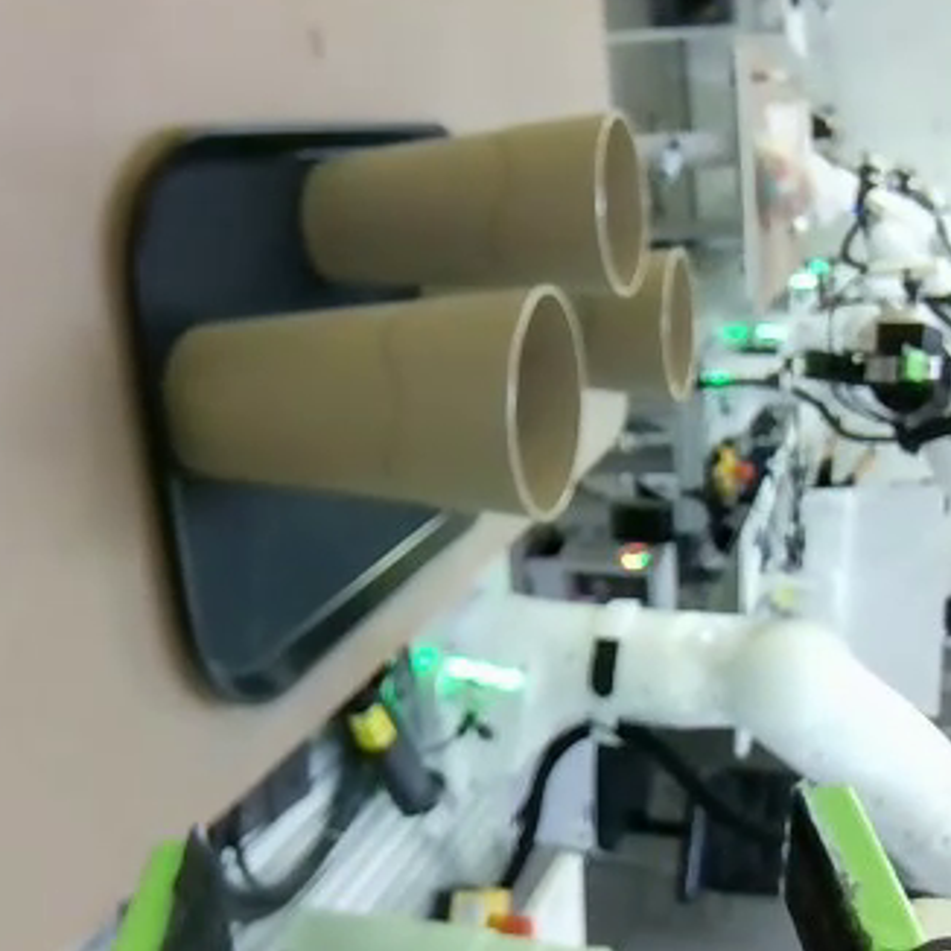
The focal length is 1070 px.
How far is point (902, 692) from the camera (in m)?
2.13
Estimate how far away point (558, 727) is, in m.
1.01
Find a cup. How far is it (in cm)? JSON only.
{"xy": [526, 205], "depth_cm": 46.3}
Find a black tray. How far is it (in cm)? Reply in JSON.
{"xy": [281, 570], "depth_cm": 52.2}
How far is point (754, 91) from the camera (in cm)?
208.5
